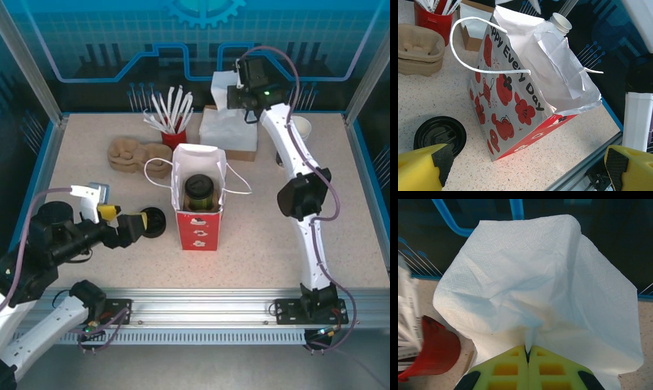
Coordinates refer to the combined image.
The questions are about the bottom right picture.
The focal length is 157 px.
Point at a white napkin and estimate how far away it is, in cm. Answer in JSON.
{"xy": [533, 286], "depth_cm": 10.0}
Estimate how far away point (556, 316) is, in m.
0.096
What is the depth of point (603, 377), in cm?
12.4
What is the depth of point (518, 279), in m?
0.110
